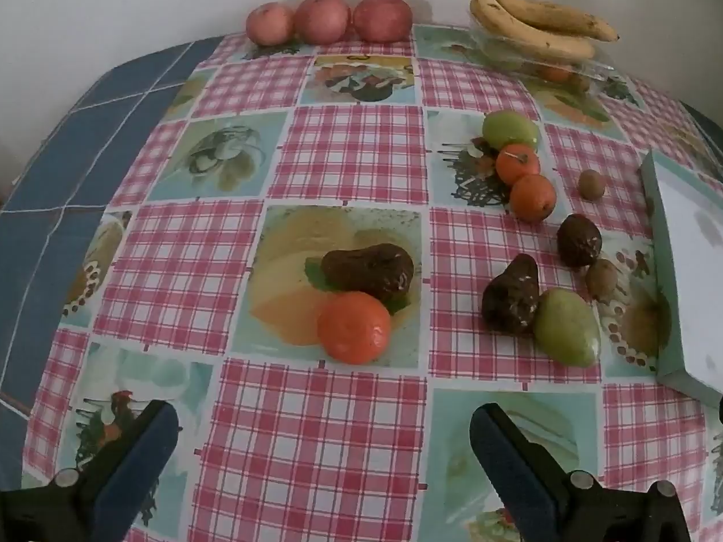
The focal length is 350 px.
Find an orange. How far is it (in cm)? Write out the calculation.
Pixel: (352, 325)
Opposite edges: (316, 328), (391, 328)
Size in pixels = 391 - 316 = 75 px
Physical size ≈ 4.0 cm
Depth = focal length · physical size / size in pixels = 350 · 4.0 / 75 = 18.7 cm
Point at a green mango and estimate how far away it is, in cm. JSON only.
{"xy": [565, 328], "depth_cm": 15.9}
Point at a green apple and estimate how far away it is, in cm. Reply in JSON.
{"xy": [510, 128], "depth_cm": 22.8}
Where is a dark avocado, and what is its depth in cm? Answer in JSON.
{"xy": [368, 270], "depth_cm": 19.6}
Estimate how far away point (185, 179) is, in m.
0.29
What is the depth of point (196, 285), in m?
0.24
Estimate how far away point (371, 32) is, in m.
0.35
